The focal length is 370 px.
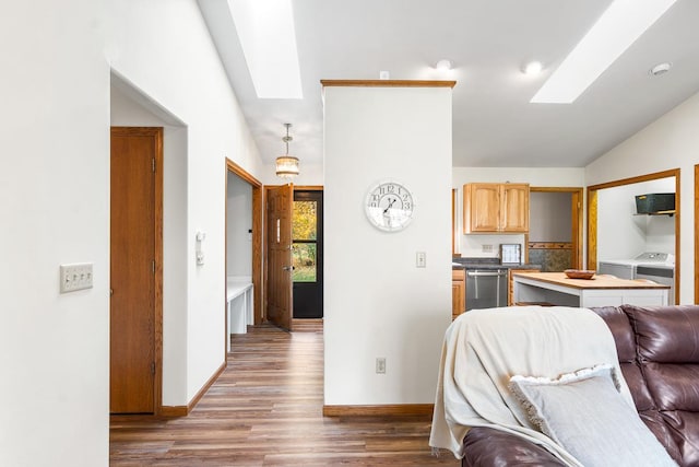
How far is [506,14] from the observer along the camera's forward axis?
10.4 feet

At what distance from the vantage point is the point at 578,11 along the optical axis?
3133 millimetres

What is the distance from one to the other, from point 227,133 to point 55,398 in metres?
2.94

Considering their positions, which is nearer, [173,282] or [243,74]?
[173,282]

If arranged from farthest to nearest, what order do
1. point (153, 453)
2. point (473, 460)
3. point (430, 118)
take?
point (430, 118) → point (153, 453) → point (473, 460)

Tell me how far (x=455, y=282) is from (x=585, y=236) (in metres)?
2.41

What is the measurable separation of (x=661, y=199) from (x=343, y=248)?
18.6ft

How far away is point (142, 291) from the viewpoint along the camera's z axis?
2.81m

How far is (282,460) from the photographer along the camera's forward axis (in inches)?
89.4

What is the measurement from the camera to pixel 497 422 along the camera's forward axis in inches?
59.2

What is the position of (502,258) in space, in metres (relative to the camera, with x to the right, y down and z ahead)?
(2.42, 0.40, 5.88)

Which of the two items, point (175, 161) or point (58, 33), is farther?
point (175, 161)

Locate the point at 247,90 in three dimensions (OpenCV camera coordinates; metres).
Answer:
(-1.12, -1.57, 4.11)

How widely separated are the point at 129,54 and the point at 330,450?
8.66 feet

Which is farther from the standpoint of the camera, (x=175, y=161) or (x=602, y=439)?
(x=175, y=161)

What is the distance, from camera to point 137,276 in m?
2.81

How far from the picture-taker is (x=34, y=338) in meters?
1.43

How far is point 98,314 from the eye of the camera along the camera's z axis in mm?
1815

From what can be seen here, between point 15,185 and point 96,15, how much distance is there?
96cm

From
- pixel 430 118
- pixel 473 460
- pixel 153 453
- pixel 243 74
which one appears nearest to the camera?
pixel 473 460

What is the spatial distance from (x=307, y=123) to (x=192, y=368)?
316cm

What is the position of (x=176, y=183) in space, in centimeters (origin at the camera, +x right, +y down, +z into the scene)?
(-133, -39, 287)

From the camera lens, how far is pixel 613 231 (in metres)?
6.32
